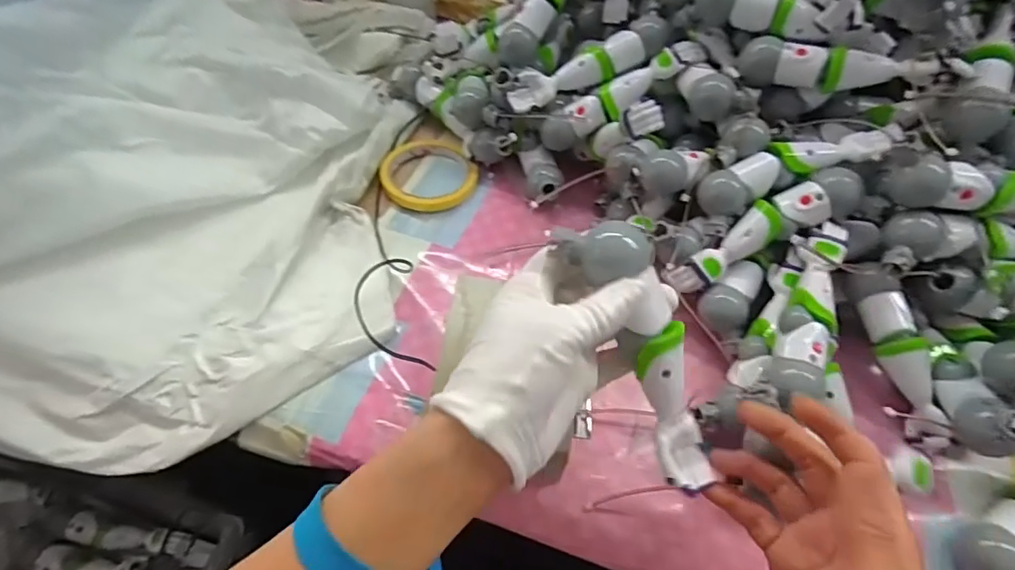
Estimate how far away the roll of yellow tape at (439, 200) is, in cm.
52.9
